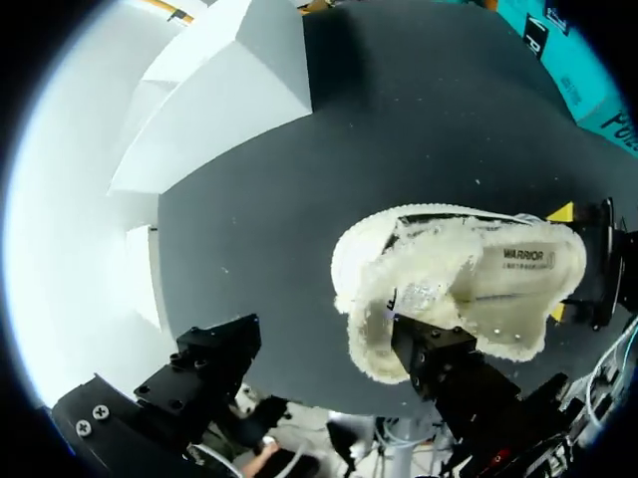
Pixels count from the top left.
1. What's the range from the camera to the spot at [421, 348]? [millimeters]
Depth: 70 millimeters.
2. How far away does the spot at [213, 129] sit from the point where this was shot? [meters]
0.205 meters.
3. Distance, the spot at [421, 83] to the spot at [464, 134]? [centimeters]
Approximately 7.9 centimeters.
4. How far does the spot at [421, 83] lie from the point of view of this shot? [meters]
It's roughly 0.168 meters from the lens.
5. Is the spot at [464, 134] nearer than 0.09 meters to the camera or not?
no
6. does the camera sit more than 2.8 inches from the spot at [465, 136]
yes
